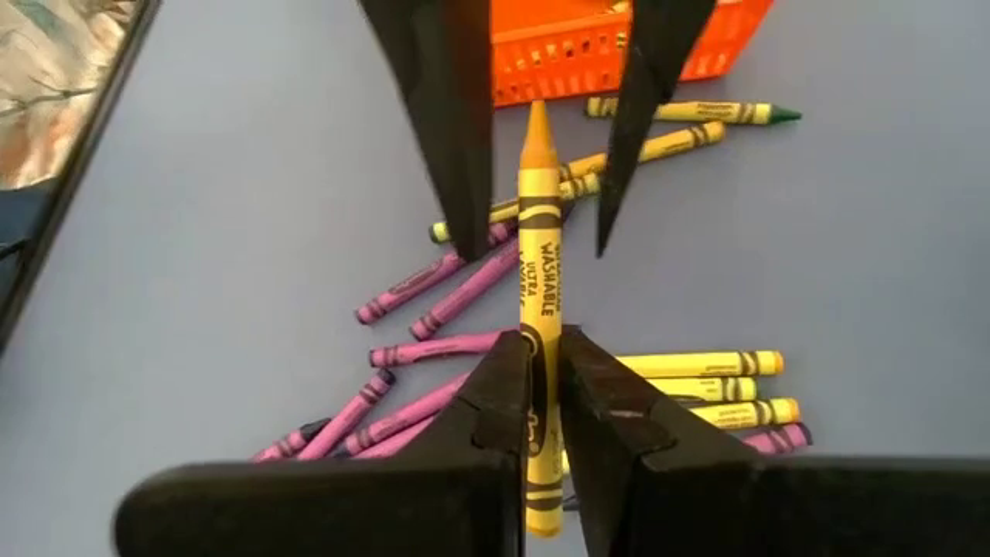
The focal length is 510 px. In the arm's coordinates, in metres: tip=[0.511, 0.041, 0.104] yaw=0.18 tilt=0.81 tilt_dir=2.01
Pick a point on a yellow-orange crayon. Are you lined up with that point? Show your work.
Yellow-orange crayon: at (535, 232)
Where the gripper would land, going straight down: (582, 423)
Error right in the picture ≈ 0.003 m
Error up in the picture ≈ 0.021 m
Picture right, in the arm's axes = (cos(yaw), sin(yaw)) = (cos(0.18), sin(0.18)) = (0.984, 0.179)
Picture up, in the arm's axes = (-sin(yaw), cos(yaw)) = (-0.179, 0.984)
Move = error right × picture right + error up × picture up = 0.003 × (0.984, 0.179) + 0.021 × (-0.179, 0.984) = (-0.001, 0.021) m
Target = tip + move = (0.511, 0.041) + (-0.001, 0.021) = (0.510, 0.062) m
Length of the move = √((-0.001)² + 0.021²) = 0.021 m
Lined up (within 0.02 m)? 0.021 ≥ 0.02, so no
